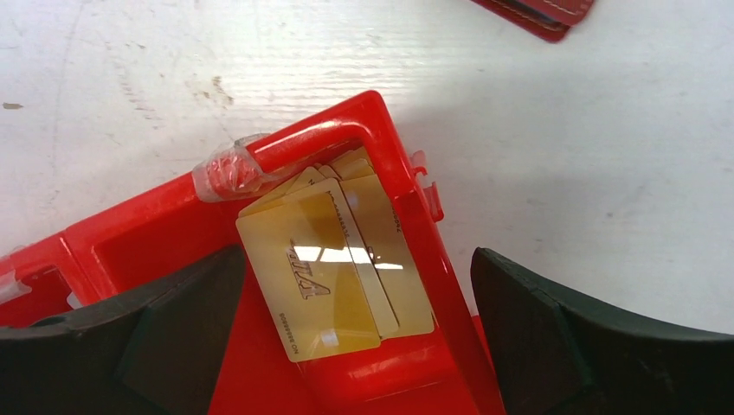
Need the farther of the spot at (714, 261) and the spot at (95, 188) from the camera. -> the spot at (95, 188)
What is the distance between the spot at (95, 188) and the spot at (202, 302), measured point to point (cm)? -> about 15.7 cm
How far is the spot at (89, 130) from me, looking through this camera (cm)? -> about 20.7 cm
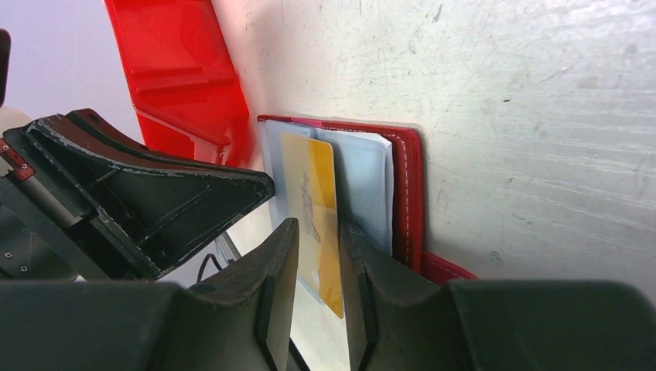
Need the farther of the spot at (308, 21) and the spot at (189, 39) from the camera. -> the spot at (189, 39)
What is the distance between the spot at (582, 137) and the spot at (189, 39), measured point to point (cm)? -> about 27.3 cm
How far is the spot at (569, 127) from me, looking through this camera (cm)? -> about 6.4 cm
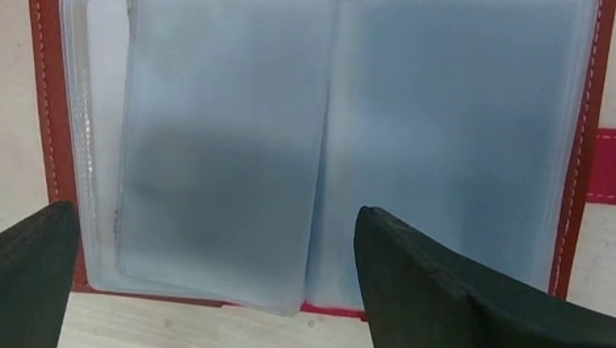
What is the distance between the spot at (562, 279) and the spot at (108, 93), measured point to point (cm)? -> about 14.6 cm
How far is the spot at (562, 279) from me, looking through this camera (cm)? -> about 18.1 cm
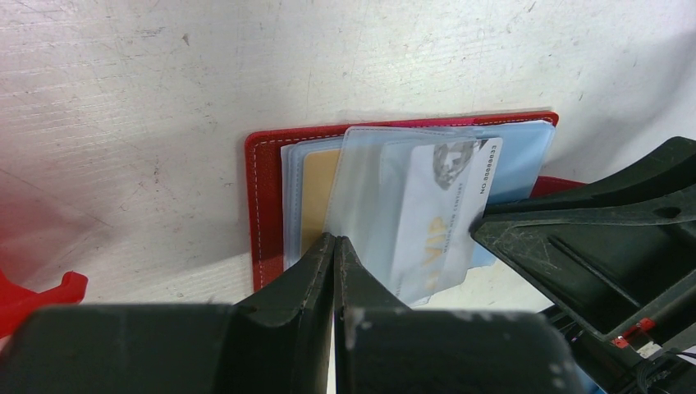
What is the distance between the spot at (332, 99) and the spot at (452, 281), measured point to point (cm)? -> about 12.5 cm
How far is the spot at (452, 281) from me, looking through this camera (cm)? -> about 19.8 cm
